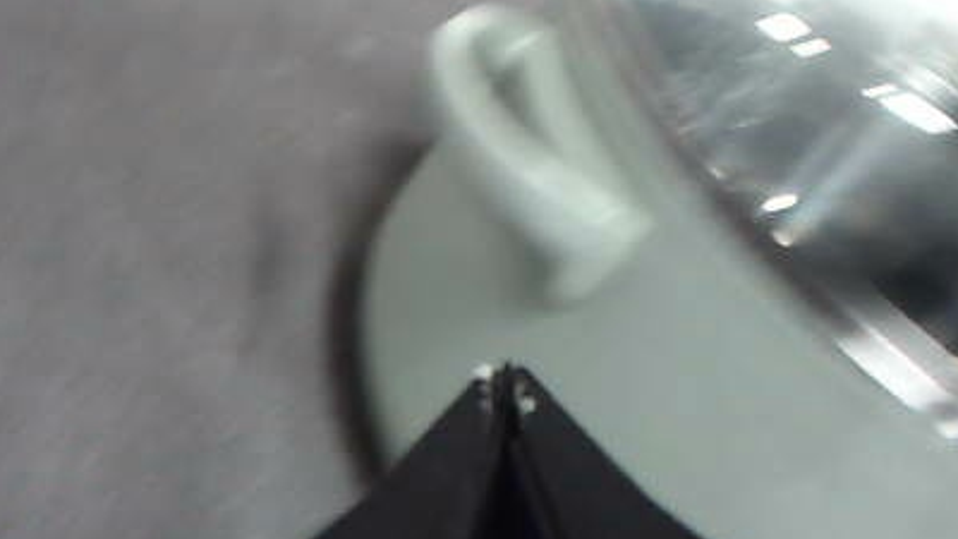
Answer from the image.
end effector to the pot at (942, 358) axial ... 0.07 meters.
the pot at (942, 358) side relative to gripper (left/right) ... Right.
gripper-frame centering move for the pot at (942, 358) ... Right 0.08 meters, down 0.03 meters.
